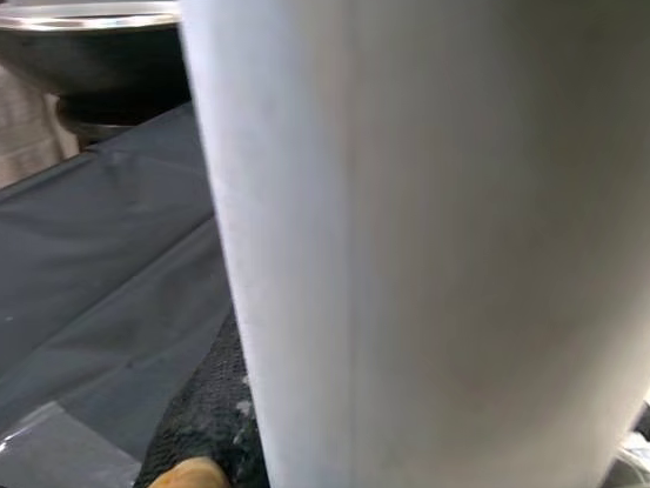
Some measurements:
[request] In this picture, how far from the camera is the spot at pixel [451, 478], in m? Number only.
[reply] 0.059
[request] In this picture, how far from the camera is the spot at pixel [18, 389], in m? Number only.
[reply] 0.203
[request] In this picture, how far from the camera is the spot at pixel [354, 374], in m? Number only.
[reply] 0.054
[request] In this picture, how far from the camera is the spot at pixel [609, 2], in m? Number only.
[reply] 0.033
